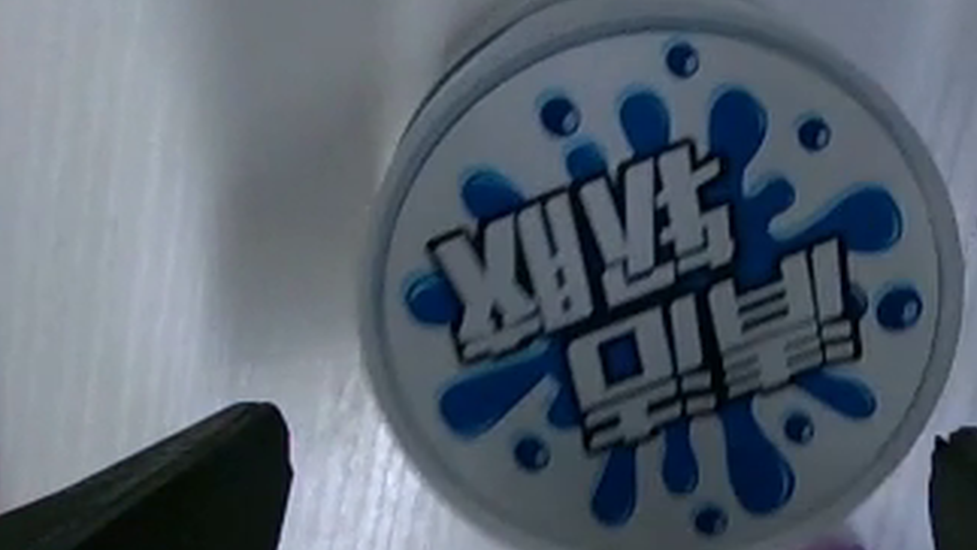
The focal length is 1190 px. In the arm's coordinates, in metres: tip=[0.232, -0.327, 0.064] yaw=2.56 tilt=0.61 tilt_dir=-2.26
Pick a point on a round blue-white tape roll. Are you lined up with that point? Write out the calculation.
Round blue-white tape roll: at (666, 273)
Going straight down, the gripper lands at: (601, 445)
Gap right in the image ≈ 0.006 m
Gap up in the image ≈ 0.027 m
Image right, in the arm's axes = (cos(yaw), sin(yaw)) = (cos(2.56), sin(2.56)) = (-0.836, 0.549)
Image up, in the arm's axes = (-sin(yaw), cos(yaw)) = (-0.549, -0.836)
Move = gap right × image right + gap up × image up = 0.006 × (-0.836, 0.549) + 0.027 × (-0.549, -0.836) = (-0.020, -0.019) m
Goal = tip + move = (0.232, -0.327) + (-0.020, -0.019) = (0.212, -0.346) m
Length of the move = √((-0.020)² + (-0.019)²) = 0.028 m
Lined up (within 0.02 m)? 0.028 ≥ 0.02, so no
